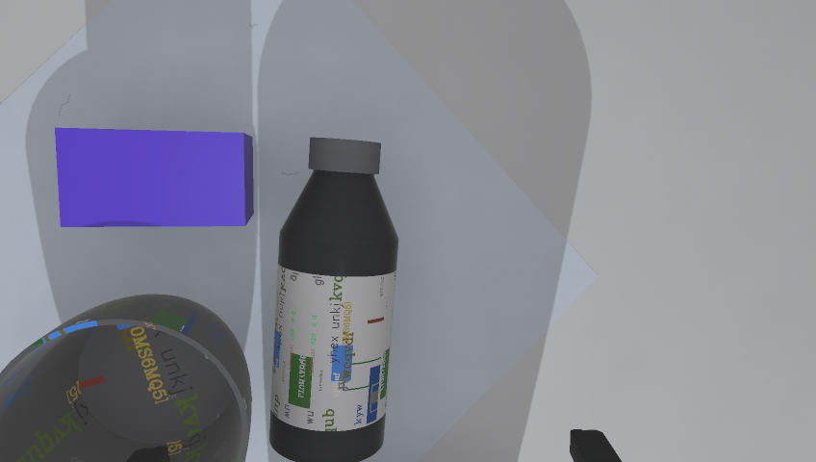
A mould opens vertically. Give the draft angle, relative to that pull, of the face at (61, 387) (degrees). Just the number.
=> 13
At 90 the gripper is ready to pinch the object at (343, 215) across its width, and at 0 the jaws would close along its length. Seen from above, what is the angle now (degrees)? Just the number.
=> 83
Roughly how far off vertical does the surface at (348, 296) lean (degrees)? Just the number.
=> 84
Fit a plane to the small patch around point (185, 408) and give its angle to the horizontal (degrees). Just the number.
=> 0
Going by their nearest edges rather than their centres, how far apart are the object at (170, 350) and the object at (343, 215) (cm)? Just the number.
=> 0.9
